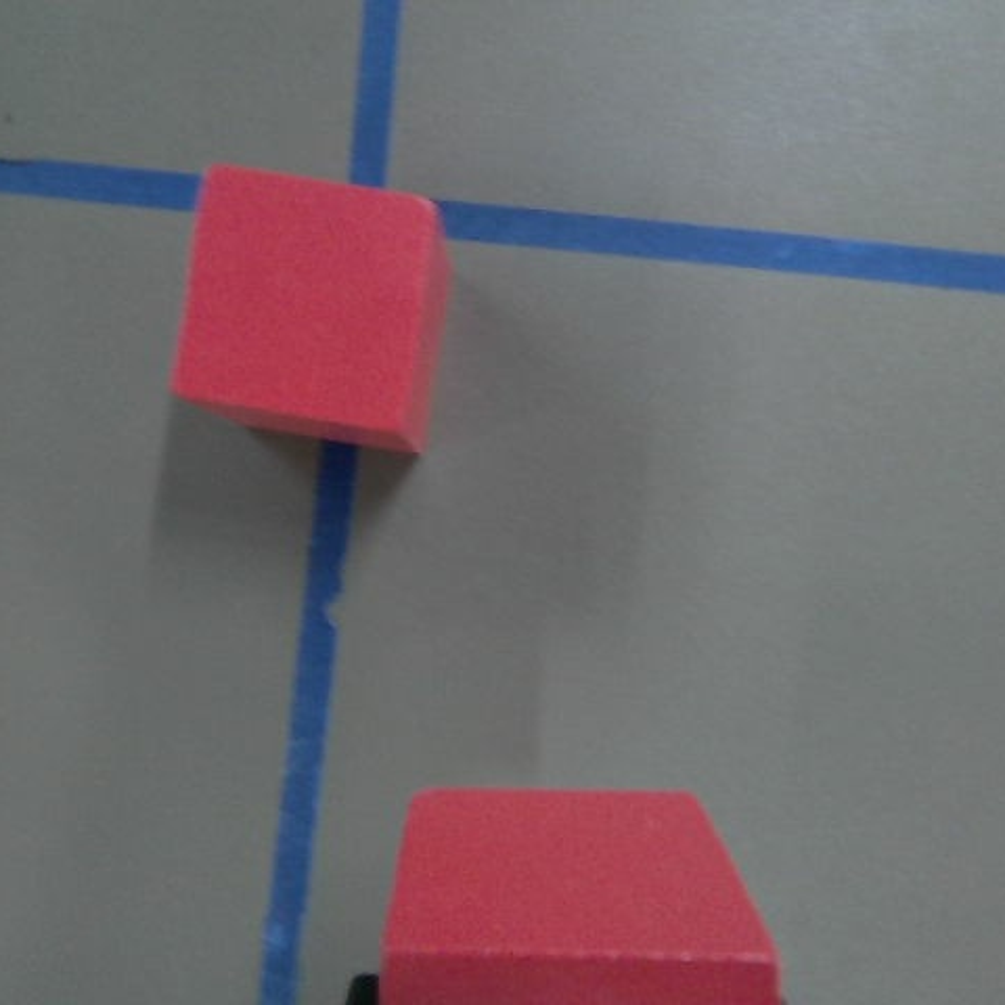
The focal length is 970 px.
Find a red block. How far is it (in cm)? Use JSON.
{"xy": [537, 899], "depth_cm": 13.7}
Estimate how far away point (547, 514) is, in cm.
25.0
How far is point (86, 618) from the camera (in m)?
0.252
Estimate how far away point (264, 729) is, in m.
0.250
